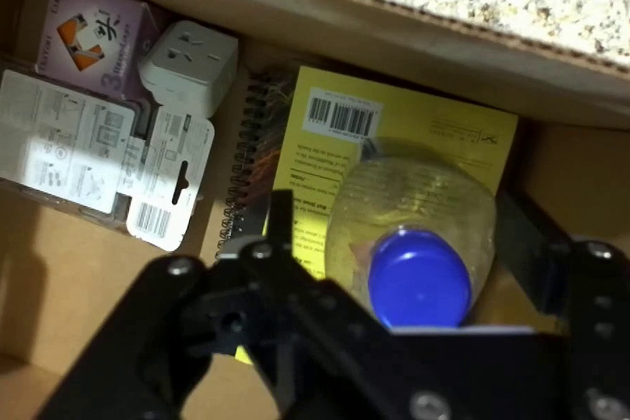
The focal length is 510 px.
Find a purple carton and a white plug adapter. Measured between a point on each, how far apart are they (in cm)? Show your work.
Purple carton: at (104, 27), depth ≈ 32.0 cm
White plug adapter: at (190, 63), depth ≈ 32.7 cm
Gap in the image plane ≈ 5.7 cm
Depth gap = 32.7 − 32.0 = 0.7 cm
Straight-line distance = √(gap in the image plane² + depth gap²) = √(5.7² + 0.7²) = 5.7 cm
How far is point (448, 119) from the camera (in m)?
0.319
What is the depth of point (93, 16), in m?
0.320
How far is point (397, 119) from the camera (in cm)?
32.4
